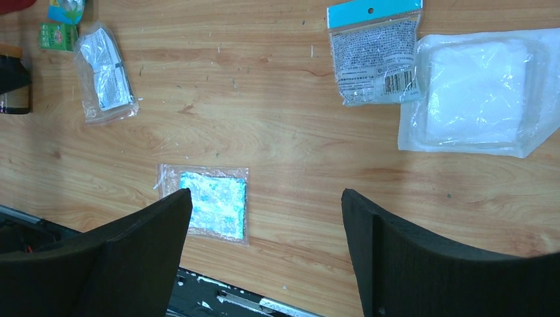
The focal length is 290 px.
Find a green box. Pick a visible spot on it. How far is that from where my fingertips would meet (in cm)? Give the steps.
Where the fingertips would meet: pixel (266, 194), depth: about 14.9 cm
Green box: pixel (57, 33), depth: about 37.5 cm
Ahead = object depth - fingertip depth = 37.5 - 14.9 = 22.6 cm
Right of the fingertips: about -28.9 cm
Down from the fingertips: about -18.5 cm
Straight-line distance = sqrt(ahead^2 + right^2 + down^2) = sqrt(22.6^2 + (-28.9)^2 + (-18.5)^2) = 41.1 cm
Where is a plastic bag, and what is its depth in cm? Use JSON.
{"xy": [109, 102], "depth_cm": 37.0}
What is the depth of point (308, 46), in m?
0.272
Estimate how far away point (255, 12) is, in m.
0.288
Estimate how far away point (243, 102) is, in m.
0.305
